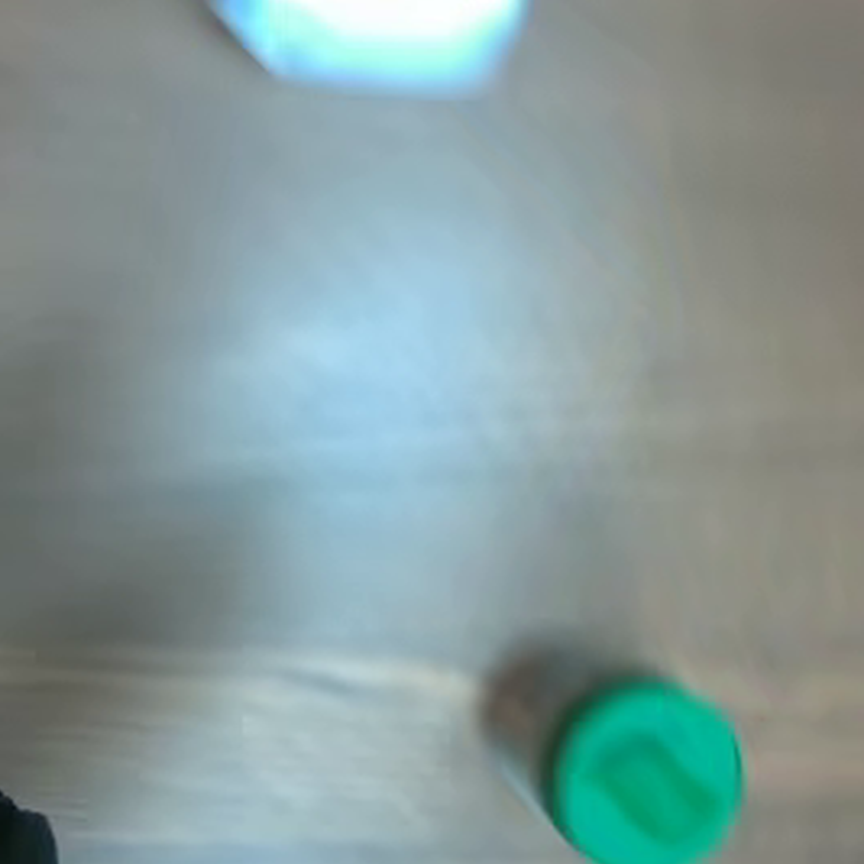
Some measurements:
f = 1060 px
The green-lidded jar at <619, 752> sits 349 millimeters from the camera.
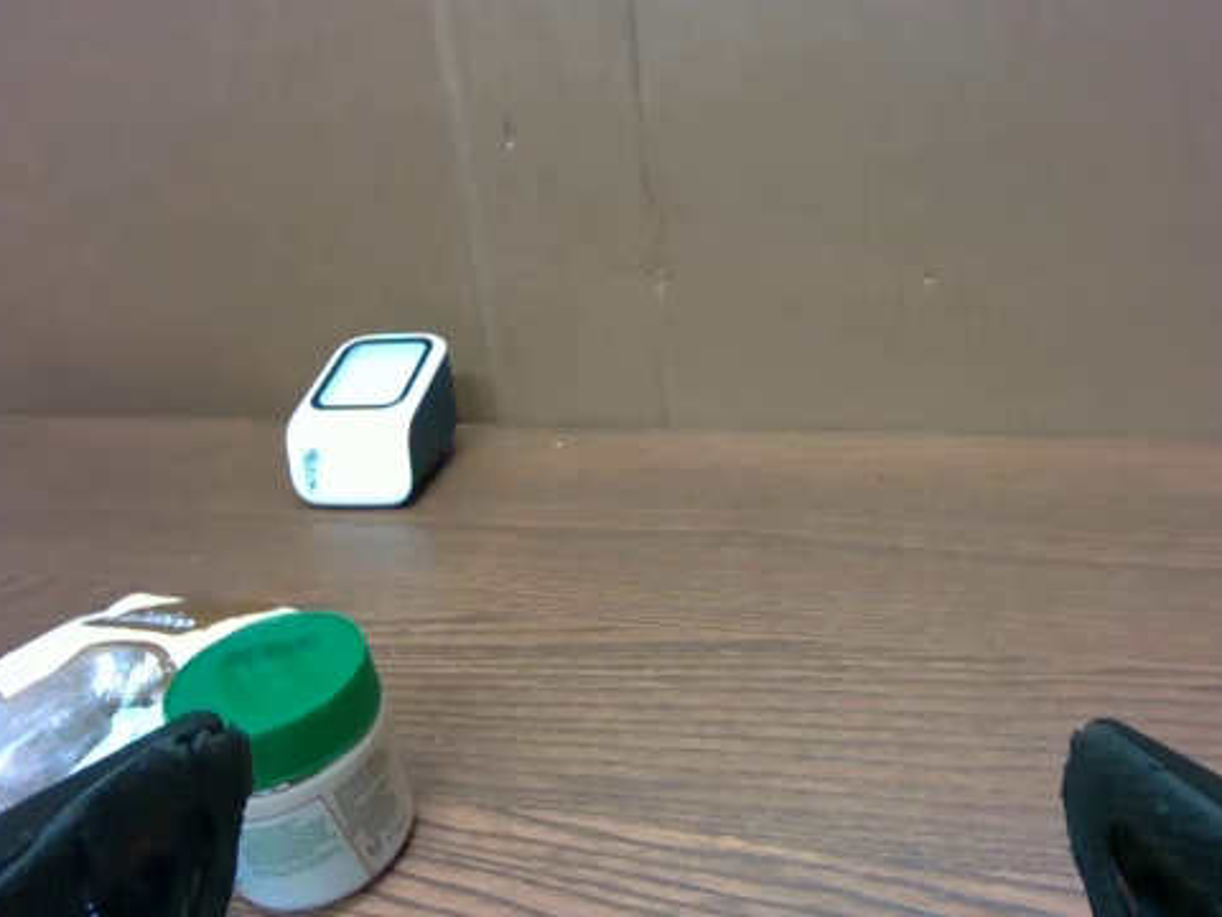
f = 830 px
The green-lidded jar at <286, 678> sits 275 millimeters from the camera.
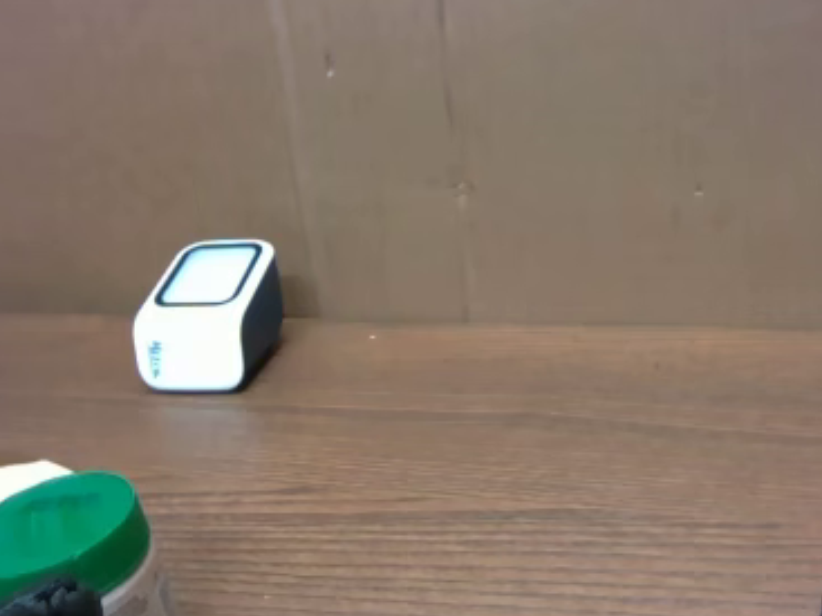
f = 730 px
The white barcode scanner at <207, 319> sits 549 millimeters from the camera.
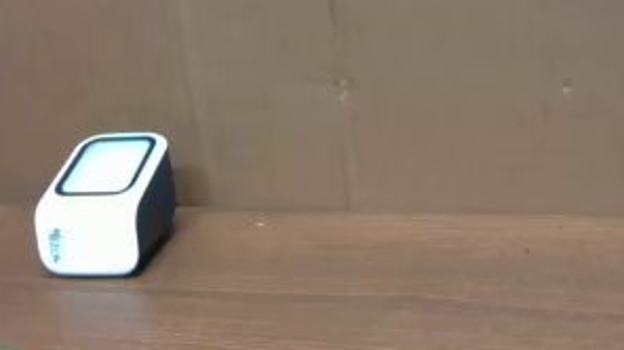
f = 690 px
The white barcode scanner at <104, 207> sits 549 millimeters from the camera.
